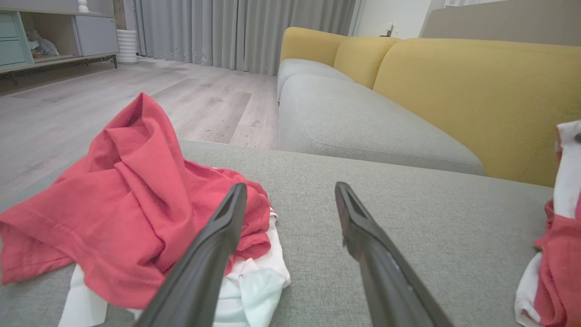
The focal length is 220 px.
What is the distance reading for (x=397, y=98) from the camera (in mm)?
1195

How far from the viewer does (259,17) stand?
9.952ft

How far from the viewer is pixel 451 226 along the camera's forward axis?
25.2 cm

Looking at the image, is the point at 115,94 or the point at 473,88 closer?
the point at 473,88

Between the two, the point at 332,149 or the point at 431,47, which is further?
the point at 431,47

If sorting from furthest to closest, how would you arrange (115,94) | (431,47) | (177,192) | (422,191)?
(115,94) → (431,47) → (422,191) → (177,192)

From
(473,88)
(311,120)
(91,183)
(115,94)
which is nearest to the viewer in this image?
(91,183)

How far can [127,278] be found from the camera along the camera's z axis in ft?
0.372

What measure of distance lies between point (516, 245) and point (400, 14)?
2.245m

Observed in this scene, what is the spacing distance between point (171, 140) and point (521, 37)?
1382 mm

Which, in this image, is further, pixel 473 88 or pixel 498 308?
pixel 473 88

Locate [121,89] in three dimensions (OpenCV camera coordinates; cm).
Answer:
(-135.9, -67.7, 172.8)

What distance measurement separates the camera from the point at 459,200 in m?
0.308

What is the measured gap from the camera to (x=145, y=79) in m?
2.088

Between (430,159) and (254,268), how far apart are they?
0.580 m

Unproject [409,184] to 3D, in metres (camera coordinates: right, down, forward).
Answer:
(0.179, 0.017, 0.333)

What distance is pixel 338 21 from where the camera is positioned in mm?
3116

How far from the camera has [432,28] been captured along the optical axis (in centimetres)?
143.5

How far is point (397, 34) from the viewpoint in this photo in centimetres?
184.0

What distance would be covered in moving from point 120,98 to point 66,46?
0.906 metres

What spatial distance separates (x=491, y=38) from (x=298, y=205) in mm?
1395

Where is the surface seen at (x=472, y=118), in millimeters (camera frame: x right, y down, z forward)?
(610, -186, 728)

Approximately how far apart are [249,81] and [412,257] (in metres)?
2.831
